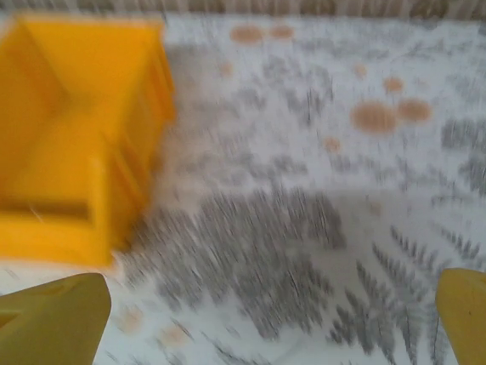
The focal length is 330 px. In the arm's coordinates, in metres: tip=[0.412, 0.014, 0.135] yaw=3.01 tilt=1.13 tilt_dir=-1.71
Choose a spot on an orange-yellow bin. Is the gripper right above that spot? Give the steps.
Orange-yellow bin: pixel (67, 136)
Spot straight below the gripper: (272, 360)
Gap right in the picture ≈ -0.173 m
Gap up in the picture ≈ 0.167 m
Picture right, in the arm's axes = (cos(yaw), sin(yaw)) = (cos(3.01), sin(3.01)) = (-0.991, 0.131)
Picture up, in the arm's axes = (-sin(yaw), cos(yaw)) = (-0.131, -0.991)
Move = gap right × picture right + gap up × picture up = -0.173 × (-0.991, 0.131) + 0.167 × (-0.131, -0.991) = (0.150, -0.188) m
New position = tip + move = (0.412, 0.014) + (0.150, -0.188) = (0.562, -0.174) m
Length of the move = √(0.150² + (-0.188)²) = 0.241 m
Lined up (within 0.02 m)? 0.241 ≥ 0.02, so no
